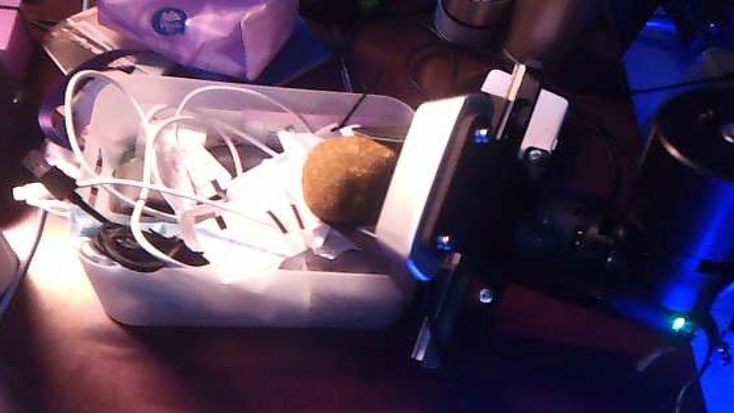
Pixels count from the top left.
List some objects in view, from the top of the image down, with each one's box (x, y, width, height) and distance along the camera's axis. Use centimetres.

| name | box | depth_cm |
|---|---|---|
| white cable | [63, 70, 112, 151] | 38.1 |
| white plastic bin | [72, 75, 341, 253] | 38.9 |
| white cable | [129, 116, 58, 151] | 40.4 |
| white cable | [25, 200, 45, 18] | 34.9 |

